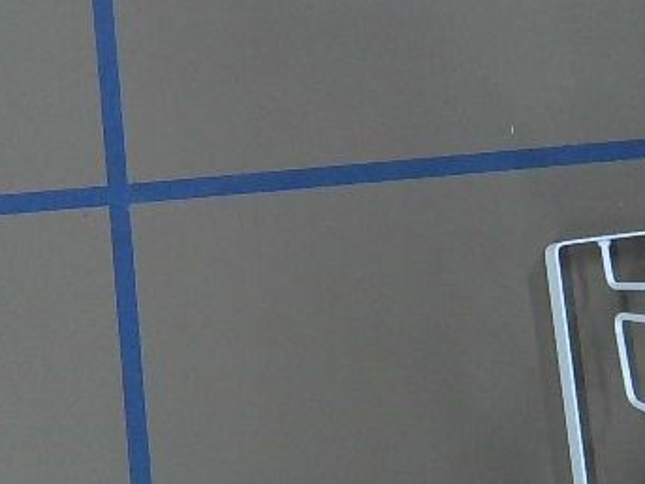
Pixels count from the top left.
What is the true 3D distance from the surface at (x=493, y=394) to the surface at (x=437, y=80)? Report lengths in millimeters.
159 mm
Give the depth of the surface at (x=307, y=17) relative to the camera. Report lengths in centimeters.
44.2 cm
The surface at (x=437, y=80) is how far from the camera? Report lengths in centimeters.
44.7 cm
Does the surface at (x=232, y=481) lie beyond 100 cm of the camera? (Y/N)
N
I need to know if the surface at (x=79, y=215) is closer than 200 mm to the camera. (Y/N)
N
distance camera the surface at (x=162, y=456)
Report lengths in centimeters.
42.1 cm
